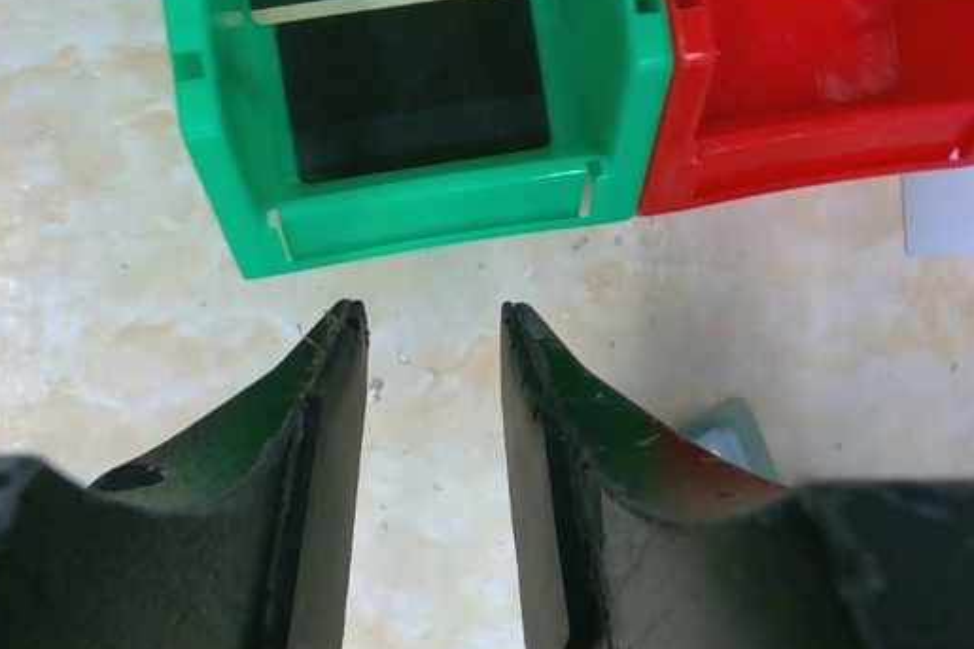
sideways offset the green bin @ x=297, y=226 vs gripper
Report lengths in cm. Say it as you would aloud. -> Left: four centimetres
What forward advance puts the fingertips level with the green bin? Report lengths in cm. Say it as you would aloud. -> Seven centimetres
